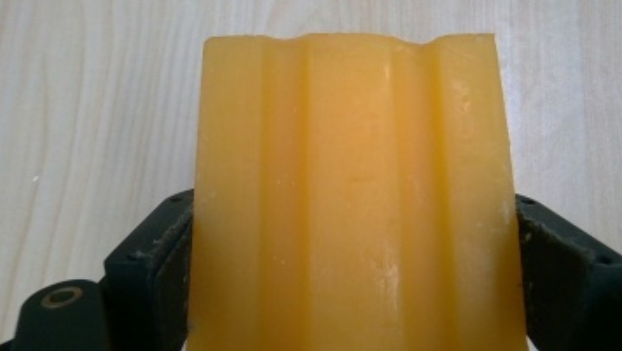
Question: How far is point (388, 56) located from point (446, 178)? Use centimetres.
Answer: about 2.8 centimetres

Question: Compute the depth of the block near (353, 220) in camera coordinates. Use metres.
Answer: about 0.074 metres

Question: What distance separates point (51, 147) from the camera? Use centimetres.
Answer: about 19.0 centimetres

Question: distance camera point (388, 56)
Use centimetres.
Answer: about 8.1 centimetres

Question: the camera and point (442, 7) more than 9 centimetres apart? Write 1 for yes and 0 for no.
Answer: 1

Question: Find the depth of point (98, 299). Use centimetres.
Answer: about 6.2 centimetres

